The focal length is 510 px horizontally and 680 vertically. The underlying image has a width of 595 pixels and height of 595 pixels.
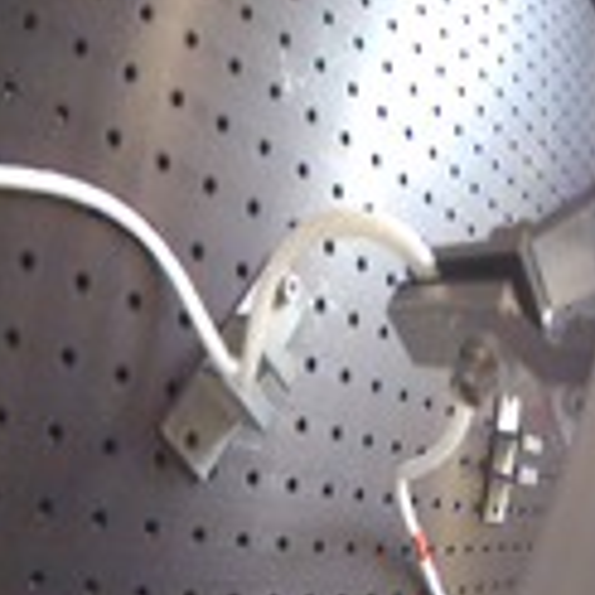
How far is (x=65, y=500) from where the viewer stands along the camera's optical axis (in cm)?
19.5

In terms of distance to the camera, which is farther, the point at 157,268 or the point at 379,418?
the point at 379,418

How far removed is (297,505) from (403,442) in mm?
84

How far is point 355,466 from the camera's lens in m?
0.288

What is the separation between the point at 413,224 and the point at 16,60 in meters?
0.238

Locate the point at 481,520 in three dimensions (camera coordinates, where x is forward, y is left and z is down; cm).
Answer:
(36.3, -14.3, 13.0)

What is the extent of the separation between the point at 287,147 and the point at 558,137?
0.328 meters

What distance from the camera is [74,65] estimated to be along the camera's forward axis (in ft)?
0.652

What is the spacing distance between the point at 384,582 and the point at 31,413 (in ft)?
0.736

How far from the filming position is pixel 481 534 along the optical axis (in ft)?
1.193

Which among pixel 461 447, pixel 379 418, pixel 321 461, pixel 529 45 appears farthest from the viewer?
pixel 529 45

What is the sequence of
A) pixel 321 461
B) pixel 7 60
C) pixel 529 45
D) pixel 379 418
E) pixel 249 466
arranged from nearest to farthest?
1. pixel 7 60
2. pixel 249 466
3. pixel 321 461
4. pixel 379 418
5. pixel 529 45

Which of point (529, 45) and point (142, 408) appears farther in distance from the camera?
point (529, 45)

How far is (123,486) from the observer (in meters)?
0.210

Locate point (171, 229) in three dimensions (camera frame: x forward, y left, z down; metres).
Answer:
(0.226, 0.057, -0.023)

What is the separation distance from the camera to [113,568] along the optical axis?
20.6 centimetres

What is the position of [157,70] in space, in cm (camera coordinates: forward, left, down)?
(22.2, 6.5, -7.9)

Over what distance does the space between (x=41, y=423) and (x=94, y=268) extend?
0.178ft

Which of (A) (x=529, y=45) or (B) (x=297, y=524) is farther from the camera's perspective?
(A) (x=529, y=45)

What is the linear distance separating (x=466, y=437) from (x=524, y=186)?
0.174 metres

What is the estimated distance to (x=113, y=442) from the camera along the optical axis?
0.227 metres

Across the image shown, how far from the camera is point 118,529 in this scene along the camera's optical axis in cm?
20.8

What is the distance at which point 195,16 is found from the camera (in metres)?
0.232
